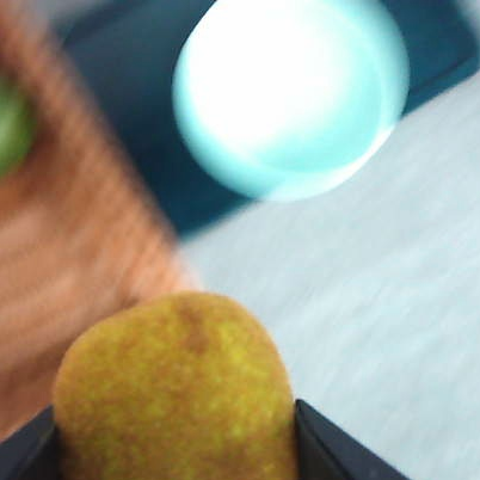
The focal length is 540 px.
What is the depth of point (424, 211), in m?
0.368
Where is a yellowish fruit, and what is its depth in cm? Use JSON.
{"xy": [182, 436], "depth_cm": 10.6}
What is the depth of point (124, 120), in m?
0.352
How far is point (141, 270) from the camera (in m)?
0.323
